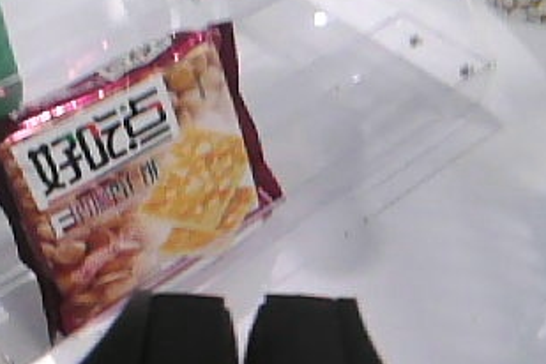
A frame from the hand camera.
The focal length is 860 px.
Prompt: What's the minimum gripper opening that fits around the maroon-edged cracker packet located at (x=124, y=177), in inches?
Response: 5.3 in.

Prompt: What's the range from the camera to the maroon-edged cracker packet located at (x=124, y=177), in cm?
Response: 41.1 cm.

